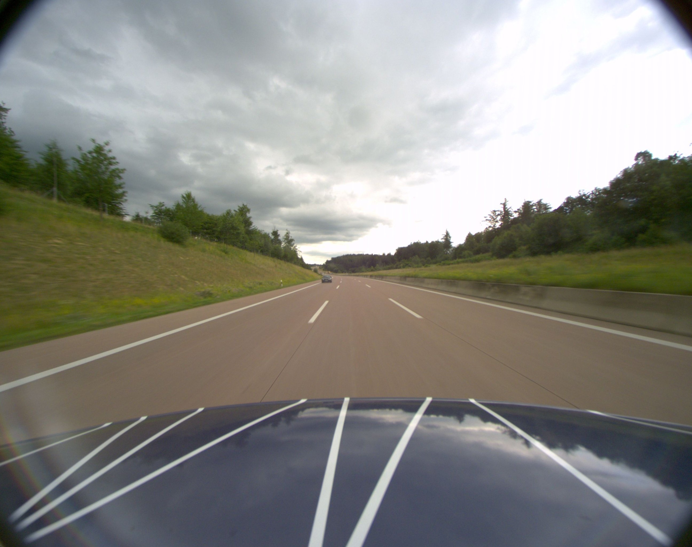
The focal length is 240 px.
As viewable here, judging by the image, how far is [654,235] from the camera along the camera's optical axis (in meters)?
31.4

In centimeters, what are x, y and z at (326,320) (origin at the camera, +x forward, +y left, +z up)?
(850, 74, -156)

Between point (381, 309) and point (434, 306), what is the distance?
8.39ft

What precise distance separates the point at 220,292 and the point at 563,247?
66.8 metres

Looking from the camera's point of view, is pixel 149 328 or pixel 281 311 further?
pixel 281 311

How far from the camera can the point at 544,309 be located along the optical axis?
28.2 feet

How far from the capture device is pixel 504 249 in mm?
71737

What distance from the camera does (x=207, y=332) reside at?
7.48 m

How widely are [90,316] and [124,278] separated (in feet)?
23.9

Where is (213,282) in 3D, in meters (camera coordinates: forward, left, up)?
(24.66, 13.57, -0.60)

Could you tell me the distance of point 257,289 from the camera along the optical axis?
1028 inches

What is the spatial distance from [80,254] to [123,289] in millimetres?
4705

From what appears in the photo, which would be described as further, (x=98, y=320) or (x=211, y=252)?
(x=211, y=252)

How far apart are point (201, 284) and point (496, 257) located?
69281 mm

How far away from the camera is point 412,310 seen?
399 inches

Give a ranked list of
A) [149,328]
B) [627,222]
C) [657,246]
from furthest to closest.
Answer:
[627,222]
[657,246]
[149,328]

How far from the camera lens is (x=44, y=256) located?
1374cm

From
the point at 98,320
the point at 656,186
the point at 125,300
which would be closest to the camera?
the point at 98,320

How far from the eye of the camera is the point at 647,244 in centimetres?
3218

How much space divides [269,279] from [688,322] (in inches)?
1561

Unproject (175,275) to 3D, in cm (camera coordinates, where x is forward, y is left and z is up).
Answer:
(2116, 1497, 9)

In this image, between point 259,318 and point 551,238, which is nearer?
point 259,318

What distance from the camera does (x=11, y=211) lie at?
16.3 metres
